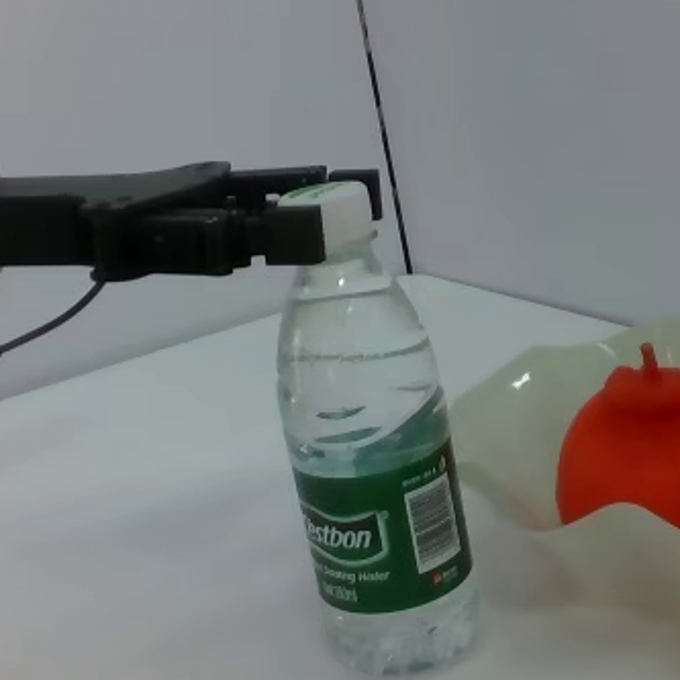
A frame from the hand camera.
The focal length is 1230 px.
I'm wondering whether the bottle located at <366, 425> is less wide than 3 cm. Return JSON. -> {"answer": false}
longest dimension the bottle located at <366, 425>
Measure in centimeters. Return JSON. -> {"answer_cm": 17.8}
